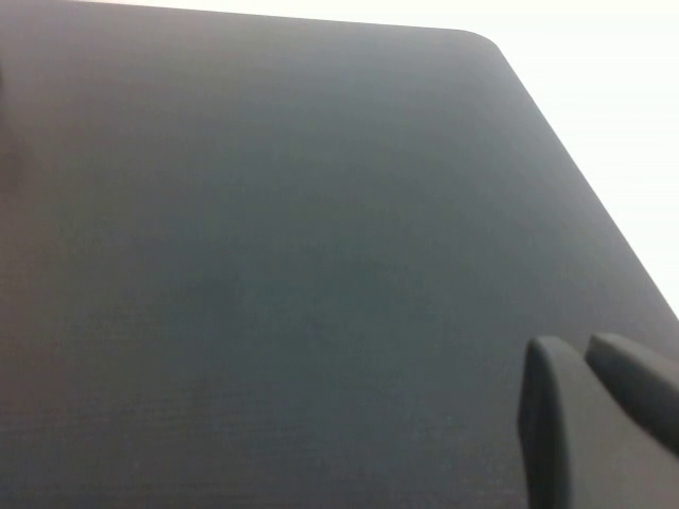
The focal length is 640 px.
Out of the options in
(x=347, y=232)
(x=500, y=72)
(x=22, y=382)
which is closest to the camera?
(x=22, y=382)

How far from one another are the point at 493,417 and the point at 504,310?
0.074m

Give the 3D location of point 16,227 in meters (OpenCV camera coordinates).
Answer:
(-0.161, -0.018, 0.329)

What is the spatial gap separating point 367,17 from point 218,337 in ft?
1.406

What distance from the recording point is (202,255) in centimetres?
34.1

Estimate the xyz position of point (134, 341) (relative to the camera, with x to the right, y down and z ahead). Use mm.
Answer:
(-89, 37, 291)

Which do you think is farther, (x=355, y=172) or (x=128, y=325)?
(x=355, y=172)

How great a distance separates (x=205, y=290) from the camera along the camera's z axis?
0.323 m

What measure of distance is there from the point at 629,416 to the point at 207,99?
1.364ft

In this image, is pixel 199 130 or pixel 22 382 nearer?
pixel 22 382

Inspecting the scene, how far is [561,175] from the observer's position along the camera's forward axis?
473mm

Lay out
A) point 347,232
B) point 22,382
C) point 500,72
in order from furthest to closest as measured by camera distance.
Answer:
point 500,72
point 347,232
point 22,382

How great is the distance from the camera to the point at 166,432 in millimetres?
263

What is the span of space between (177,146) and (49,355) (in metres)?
0.175

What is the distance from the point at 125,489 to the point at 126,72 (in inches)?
12.61

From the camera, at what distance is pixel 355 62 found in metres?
0.547

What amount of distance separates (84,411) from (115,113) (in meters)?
0.229

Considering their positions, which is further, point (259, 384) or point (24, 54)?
point (24, 54)

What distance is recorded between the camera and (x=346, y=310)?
0.331 meters

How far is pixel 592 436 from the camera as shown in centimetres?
7.9

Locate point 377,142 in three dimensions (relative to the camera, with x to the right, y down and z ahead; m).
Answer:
(0.034, -0.086, 0.458)

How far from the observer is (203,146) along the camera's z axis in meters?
0.414

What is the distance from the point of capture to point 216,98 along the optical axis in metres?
0.462
